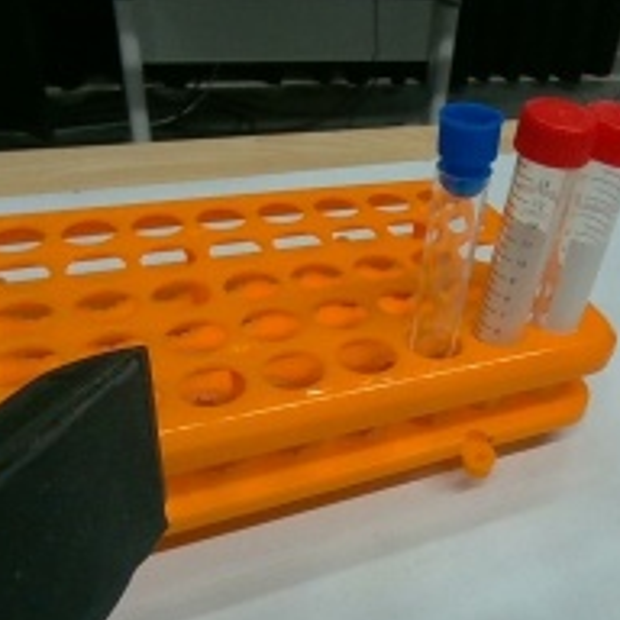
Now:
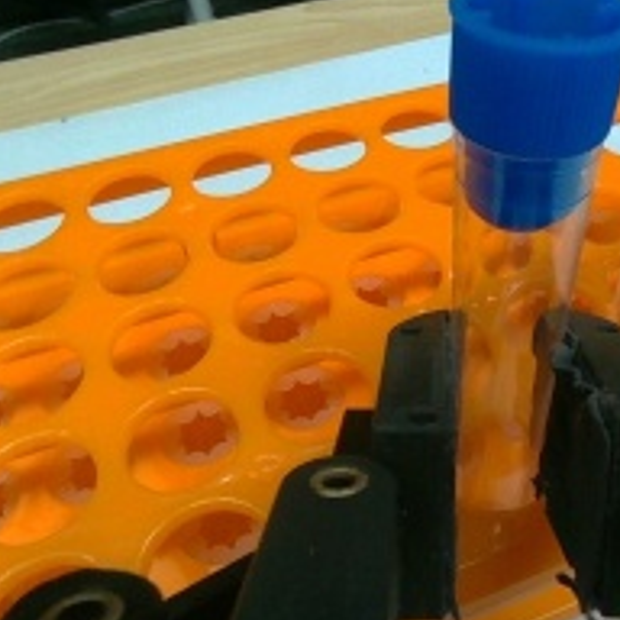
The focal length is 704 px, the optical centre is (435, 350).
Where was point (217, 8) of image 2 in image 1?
[156, 136]
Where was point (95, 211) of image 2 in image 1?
[136, 231]
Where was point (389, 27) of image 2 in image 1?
[320, 158]
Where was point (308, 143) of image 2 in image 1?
[270, 209]
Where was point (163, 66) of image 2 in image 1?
[147, 166]
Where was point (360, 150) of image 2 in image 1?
[302, 215]
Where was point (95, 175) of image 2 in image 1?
[136, 211]
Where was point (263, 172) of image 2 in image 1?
[241, 222]
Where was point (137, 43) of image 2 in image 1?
[127, 149]
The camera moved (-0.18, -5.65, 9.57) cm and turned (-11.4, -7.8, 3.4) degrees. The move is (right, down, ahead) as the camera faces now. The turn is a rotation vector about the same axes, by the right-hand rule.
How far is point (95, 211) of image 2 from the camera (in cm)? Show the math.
In image 1: (136, 231)
Lens distortion: small
Corrected for the turn = (136, 231) rotated by (11.4, 7.8, -3.4) degrees = (221, 105)
Parallax in x = 221 - 95 = 126 px
Pixels from centre = 221 - 435 = -214 px
Depth = (focal length * move right - pixels from centre * move ahead) / parallax = (704 * (-0.18) - (-214) * 9.57) / 126 = (-126.72 - (-2047.98)) / 126 = 1921.26 / 126 = 15.2 cm
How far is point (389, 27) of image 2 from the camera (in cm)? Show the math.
In image 1: (320, 158)
Lens distortion: small
Corrected for the turn = (320, 158) rotated by (11.4, 7.8, -3.4) degrees = (396, 6)
Parallax in y = 6 - 27 = -21 px
Pixels from centre = 6 - 350 = -344 px
Depth = (focal length * move down - pixels from centre * move ahead) / parallax = (704 * (-5.65) - (-344) * 9.57) / (-21) = (-3977.6 - (-3292.08)) / (-21) = -685.52 / (-21) = 32.6 cm
